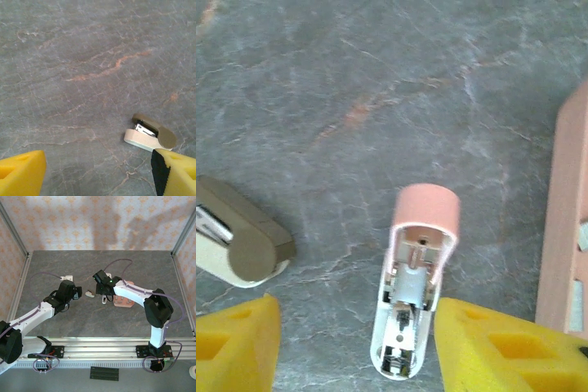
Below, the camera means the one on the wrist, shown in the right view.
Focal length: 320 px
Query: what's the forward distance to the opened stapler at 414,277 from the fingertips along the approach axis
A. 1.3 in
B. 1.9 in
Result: B.
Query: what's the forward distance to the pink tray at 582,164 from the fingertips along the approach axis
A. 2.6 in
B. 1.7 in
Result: B.
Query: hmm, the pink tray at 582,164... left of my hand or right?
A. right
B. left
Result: A.
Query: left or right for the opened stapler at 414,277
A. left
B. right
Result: B.
